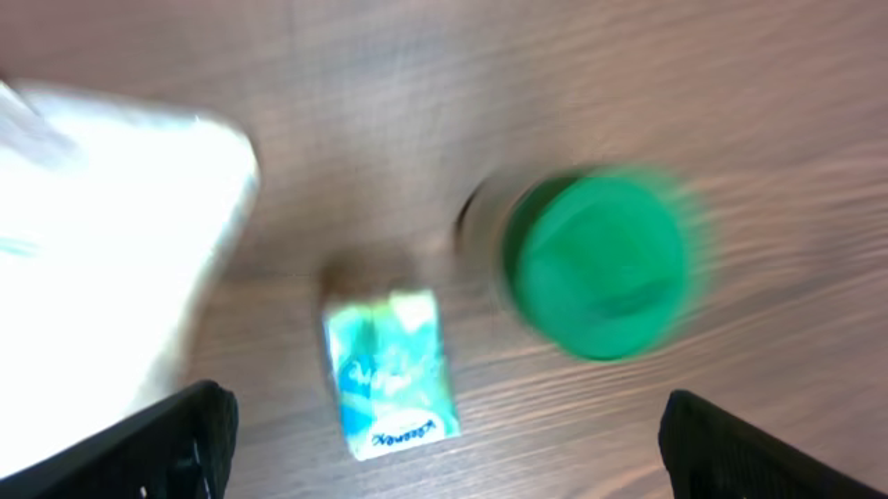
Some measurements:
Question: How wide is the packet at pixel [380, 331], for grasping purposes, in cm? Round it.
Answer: ~5 centimetres.

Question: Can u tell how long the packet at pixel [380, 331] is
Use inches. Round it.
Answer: ~3 inches.

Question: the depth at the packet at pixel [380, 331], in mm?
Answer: ~197 millimetres.

